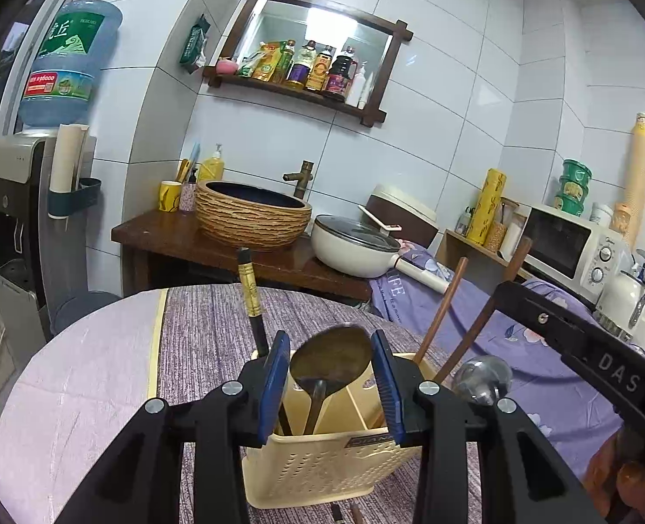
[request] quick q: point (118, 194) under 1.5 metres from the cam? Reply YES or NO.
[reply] YES
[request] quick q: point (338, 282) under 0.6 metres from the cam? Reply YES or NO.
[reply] NO
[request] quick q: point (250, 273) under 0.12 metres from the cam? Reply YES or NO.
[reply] NO
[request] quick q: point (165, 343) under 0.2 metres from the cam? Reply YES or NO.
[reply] NO
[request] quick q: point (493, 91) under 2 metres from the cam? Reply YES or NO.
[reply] YES
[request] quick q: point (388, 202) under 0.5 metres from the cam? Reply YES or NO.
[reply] NO
